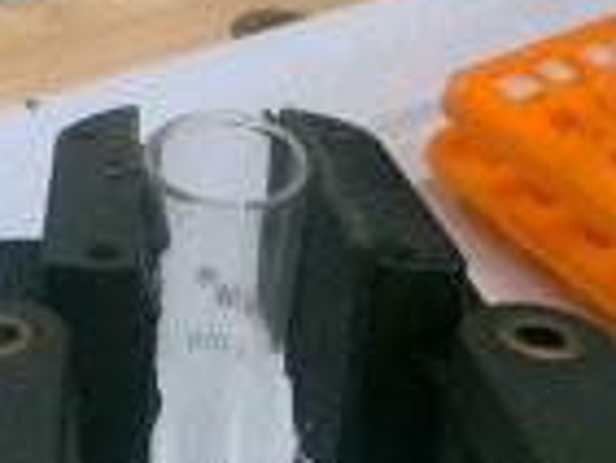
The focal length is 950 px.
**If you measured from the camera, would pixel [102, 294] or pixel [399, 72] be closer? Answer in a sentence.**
Pretty sure it's pixel [102, 294].

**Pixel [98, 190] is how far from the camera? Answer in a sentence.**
It's roughly 8.7 cm from the lens.

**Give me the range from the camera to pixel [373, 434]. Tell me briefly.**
Around 8.4 cm.

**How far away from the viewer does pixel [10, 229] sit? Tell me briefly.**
Looks like 29.1 cm.

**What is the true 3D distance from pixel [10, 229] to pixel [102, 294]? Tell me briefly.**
About 22.8 cm, straight-line.

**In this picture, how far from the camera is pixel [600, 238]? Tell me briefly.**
About 31.7 cm.

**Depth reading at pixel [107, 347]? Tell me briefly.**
7.9 cm from the camera.

